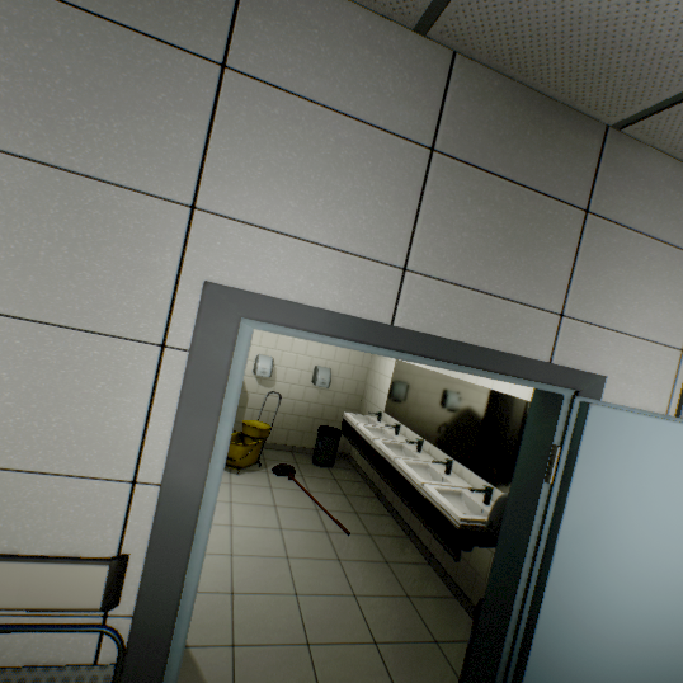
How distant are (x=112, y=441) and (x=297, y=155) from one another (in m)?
1.20

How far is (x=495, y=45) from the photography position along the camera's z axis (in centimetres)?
151

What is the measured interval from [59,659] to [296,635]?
180 cm

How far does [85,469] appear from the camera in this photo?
139 centimetres

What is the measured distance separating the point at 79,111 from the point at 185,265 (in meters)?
0.56

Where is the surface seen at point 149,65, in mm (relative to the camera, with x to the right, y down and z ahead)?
(-623, -896, 1341)

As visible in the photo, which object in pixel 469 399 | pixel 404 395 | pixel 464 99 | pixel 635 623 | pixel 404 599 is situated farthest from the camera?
pixel 404 395

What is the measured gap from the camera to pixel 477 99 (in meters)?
1.66

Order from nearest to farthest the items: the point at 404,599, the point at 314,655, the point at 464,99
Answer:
the point at 464,99
the point at 314,655
the point at 404,599

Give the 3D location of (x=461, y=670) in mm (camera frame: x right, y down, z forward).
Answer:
(797, 2184, 2655)

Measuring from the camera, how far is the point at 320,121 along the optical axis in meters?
1.50

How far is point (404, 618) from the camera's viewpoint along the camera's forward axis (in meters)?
3.21

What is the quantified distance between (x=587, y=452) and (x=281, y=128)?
6.19 ft

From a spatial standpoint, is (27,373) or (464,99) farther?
(464,99)

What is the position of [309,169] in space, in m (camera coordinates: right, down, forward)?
(-0.12, -0.63, 1.50)

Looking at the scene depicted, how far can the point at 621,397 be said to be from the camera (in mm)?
2001

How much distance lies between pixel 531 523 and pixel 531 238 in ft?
4.41

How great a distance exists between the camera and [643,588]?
6.41 ft

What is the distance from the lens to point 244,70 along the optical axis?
1418mm

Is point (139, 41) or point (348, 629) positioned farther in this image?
point (348, 629)

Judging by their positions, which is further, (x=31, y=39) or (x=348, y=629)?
(x=348, y=629)

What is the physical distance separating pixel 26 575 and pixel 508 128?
7.93 feet

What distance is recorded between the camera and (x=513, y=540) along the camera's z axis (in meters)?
2.01
